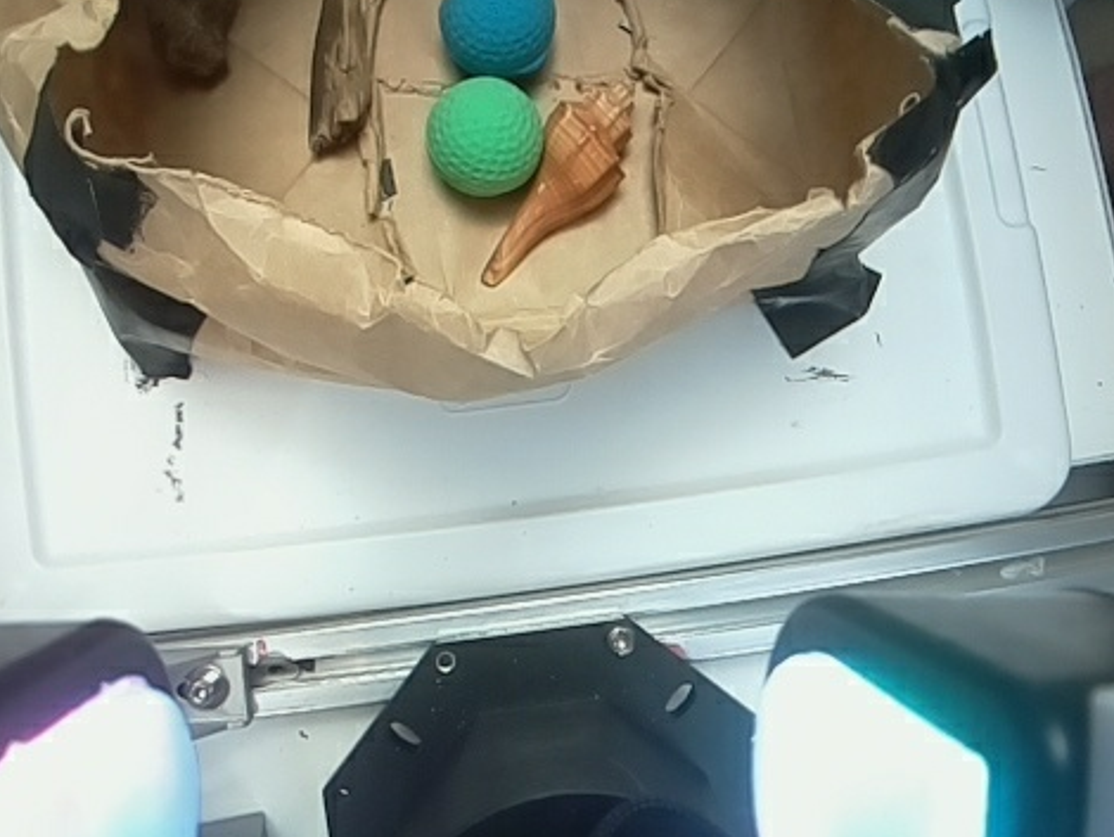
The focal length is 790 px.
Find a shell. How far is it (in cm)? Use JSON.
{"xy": [570, 183], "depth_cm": 26.7}
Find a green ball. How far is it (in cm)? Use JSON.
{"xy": [482, 136], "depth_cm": 25.5}
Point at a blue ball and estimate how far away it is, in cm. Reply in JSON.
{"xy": [498, 17], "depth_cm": 25.9}
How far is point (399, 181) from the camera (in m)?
0.285
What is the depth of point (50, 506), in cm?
27.8
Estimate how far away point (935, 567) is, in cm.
26.8
